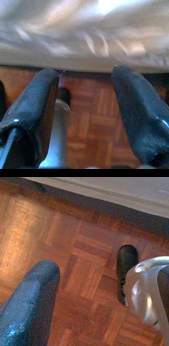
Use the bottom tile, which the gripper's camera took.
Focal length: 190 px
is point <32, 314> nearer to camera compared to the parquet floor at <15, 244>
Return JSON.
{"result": true}
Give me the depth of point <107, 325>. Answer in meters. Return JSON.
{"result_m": 0.692}
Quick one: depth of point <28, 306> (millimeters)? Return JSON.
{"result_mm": 64}
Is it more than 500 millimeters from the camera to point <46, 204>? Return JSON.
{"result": true}
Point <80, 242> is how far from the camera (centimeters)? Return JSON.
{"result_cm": 67.8}
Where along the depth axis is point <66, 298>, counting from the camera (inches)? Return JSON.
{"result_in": 27.6}
